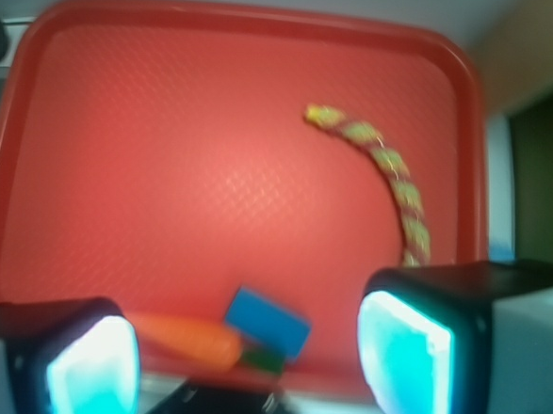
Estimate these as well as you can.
Of point (552,46) and point (500,50), which lies nearer to the camera? Point (552,46), it seems.
i need the depth for point (492,45)
I need it in cm. Roughly is fine. Depth: 26 cm.
Does point (142,68) lie beyond 60 cm of the camera? No
